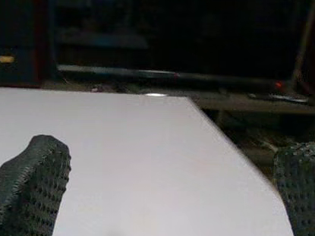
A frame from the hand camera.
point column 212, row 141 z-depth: 57.2 centimetres
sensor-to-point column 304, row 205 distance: 8.6 centimetres
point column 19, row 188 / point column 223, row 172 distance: 41.6 centimetres
